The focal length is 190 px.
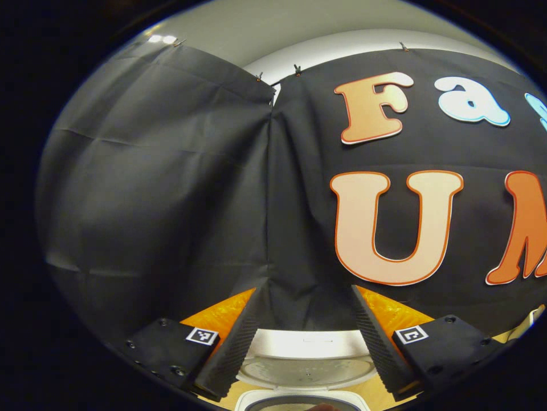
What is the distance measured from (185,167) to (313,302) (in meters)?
0.736

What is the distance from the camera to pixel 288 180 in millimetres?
740

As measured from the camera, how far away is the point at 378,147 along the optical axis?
0.435m

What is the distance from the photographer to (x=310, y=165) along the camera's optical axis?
2.151 feet

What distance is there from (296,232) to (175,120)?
2.191 feet

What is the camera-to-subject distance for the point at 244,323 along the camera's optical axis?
93mm

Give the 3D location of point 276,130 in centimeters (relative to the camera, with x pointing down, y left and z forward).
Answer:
(-41.3, 0.0, 82.1)

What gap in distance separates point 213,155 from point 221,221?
278 millimetres

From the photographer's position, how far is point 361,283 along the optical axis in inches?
17.64

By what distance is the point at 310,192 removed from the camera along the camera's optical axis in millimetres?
646

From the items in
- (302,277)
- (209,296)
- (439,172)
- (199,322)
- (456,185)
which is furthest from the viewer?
(302,277)

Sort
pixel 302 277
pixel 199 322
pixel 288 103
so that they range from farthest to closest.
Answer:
pixel 288 103
pixel 302 277
pixel 199 322

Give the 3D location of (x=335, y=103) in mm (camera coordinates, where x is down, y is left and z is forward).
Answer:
(-462, -224, 583)

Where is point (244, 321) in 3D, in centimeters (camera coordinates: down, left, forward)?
(8.3, 2.2, 9.4)

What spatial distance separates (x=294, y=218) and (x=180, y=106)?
0.685 m

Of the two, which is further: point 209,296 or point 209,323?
point 209,296

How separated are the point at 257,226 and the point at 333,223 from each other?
306 millimetres

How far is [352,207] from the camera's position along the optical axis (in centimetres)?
47.8

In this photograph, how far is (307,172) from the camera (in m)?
0.663

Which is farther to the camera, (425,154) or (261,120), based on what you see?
(261,120)

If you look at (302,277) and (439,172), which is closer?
(439,172)

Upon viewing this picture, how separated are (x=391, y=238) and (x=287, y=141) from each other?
62.6 centimetres

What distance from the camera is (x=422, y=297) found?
29.6 cm
